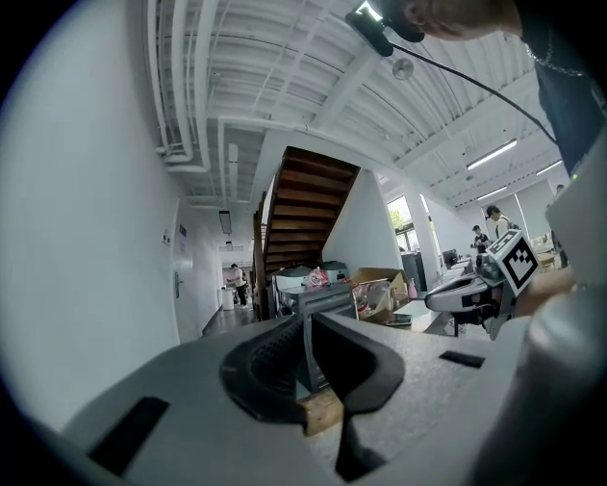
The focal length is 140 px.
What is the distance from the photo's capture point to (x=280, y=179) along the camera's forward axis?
1.85 metres

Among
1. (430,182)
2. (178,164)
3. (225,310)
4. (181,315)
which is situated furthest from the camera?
(225,310)

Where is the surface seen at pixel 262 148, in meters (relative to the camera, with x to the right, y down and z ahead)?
(-0.468, -1.071, 1.450)

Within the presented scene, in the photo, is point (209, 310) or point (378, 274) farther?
point (209, 310)

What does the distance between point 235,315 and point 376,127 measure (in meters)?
5.22

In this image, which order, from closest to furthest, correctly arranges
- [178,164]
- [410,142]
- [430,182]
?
[178,164] < [410,142] < [430,182]

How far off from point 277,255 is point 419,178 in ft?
11.75

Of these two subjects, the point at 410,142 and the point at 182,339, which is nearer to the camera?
the point at 182,339

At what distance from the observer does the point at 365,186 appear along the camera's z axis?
7.014ft

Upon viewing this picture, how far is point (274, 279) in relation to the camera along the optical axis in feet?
6.32

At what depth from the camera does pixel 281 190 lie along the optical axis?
2038mm

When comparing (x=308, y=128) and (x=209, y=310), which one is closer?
(x=308, y=128)

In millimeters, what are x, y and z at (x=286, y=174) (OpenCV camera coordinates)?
(-236, -934, 1872)

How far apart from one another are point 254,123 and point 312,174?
3.828 feet

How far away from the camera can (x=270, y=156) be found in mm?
1592

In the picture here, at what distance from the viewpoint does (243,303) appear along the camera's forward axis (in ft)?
15.93

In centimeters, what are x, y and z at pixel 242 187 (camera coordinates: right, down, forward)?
(-108.5, -100.3, 240.7)

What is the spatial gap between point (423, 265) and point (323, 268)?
5.687 feet

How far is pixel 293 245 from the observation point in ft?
9.57

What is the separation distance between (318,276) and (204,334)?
8.421ft

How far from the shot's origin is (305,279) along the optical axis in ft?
5.12

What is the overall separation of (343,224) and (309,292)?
1.80 meters

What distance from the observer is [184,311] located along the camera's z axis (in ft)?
5.32
